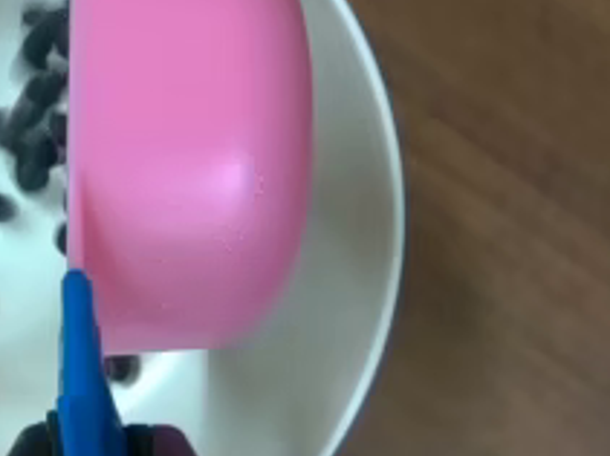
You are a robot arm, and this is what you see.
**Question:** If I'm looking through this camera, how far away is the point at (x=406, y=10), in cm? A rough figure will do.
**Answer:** 30 cm

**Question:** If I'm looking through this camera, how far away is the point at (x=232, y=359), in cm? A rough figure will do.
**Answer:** 23 cm

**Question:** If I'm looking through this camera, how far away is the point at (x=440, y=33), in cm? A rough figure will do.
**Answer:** 30 cm

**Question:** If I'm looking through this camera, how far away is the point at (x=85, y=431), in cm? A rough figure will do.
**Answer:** 8 cm

